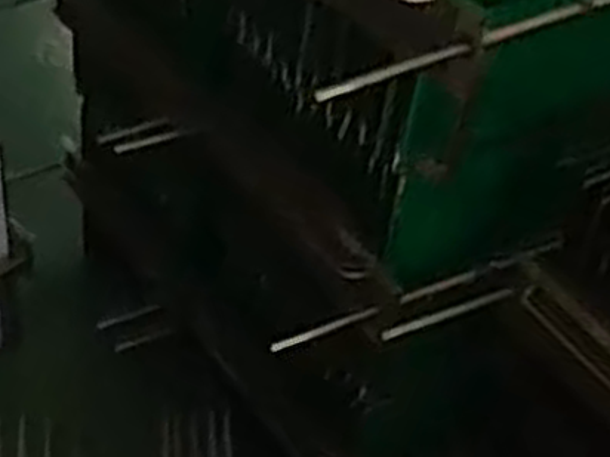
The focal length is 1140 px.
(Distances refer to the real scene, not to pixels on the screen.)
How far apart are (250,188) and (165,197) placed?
1.065 feet

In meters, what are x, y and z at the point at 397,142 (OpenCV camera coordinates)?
(0.093, -0.088, 1.237)

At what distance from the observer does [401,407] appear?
151.3 cm

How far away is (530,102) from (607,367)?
32.5cm

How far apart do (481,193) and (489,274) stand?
0.362 feet

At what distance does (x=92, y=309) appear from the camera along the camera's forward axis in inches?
81.34

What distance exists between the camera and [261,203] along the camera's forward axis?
5.058 feet

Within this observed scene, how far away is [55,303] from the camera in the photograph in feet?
6.991

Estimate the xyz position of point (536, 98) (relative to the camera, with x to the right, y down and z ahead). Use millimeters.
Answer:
(258, -145, 1380)

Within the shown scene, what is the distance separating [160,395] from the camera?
1.691 meters

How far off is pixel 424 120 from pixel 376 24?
0.112m

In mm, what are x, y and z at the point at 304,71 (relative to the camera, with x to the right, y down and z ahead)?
(-4, -180, 1362)

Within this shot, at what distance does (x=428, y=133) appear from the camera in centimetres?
123.0

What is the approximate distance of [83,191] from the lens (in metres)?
2.071

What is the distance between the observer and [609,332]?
1226 millimetres

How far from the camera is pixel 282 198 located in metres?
1.495
